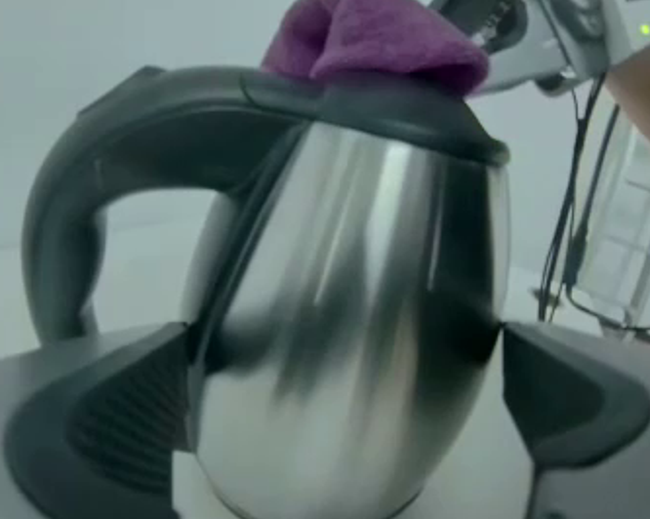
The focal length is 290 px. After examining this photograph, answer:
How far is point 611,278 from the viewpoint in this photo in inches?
48.22

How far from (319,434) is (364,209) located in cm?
6.1

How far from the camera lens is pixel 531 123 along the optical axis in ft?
3.281

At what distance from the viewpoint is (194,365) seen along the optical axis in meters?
0.086

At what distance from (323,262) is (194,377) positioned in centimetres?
5.6

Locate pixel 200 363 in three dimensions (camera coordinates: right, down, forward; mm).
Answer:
(-37, 32, 85)

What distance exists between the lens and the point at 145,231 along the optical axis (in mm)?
432

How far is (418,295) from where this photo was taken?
0.225ft

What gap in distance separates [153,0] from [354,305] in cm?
39.4

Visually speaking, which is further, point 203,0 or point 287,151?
point 203,0

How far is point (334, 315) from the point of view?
0.070 m

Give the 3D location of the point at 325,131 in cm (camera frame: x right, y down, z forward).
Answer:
(0.0, -3.0, 6.5)

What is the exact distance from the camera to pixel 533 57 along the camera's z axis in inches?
4.58

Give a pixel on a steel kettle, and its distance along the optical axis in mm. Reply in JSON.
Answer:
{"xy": [348, 303], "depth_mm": 70}

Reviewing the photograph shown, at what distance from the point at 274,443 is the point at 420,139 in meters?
0.090

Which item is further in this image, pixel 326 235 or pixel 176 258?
pixel 176 258

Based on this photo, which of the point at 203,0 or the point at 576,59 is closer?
the point at 576,59

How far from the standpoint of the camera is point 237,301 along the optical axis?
0.077 m
